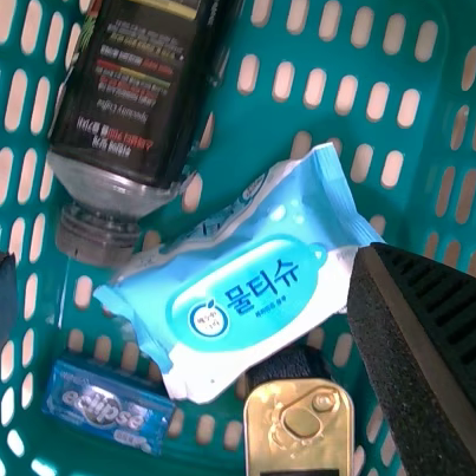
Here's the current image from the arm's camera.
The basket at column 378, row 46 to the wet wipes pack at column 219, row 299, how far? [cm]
16.5 cm
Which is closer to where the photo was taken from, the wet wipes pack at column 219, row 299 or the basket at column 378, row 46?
the wet wipes pack
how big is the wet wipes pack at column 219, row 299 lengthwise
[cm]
14.1 cm
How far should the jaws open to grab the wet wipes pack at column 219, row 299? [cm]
7.8 cm
